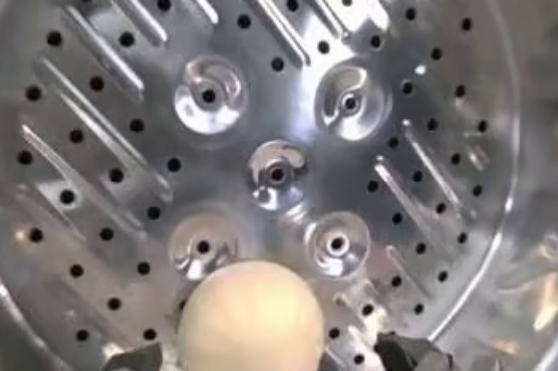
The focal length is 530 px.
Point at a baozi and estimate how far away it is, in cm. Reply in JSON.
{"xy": [246, 325], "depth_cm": 23.6}
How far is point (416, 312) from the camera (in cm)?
29.9
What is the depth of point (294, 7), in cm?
24.3
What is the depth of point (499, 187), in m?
0.29
